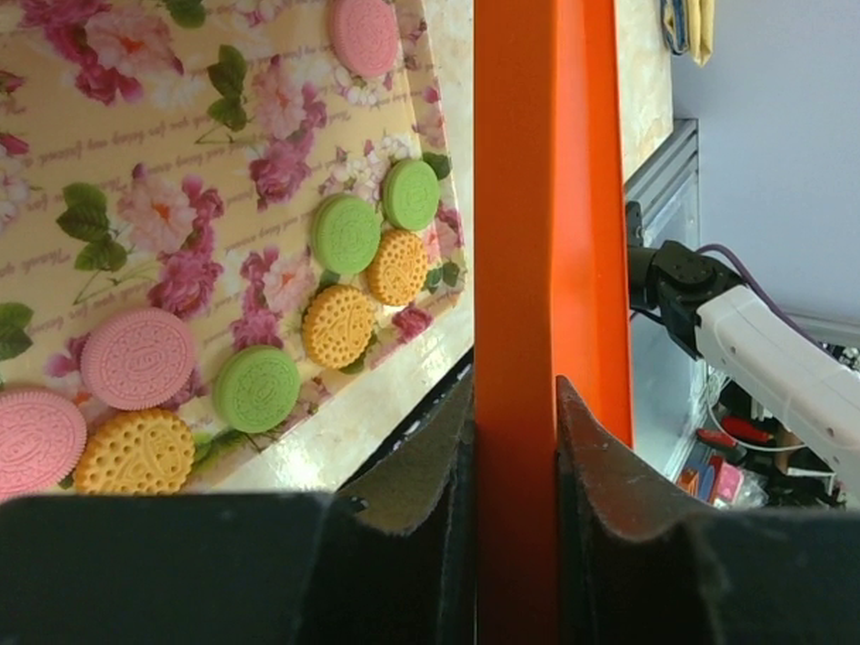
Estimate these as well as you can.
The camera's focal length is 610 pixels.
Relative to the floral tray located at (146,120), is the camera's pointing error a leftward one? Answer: no
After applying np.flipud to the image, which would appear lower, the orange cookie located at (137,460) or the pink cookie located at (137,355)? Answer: the pink cookie
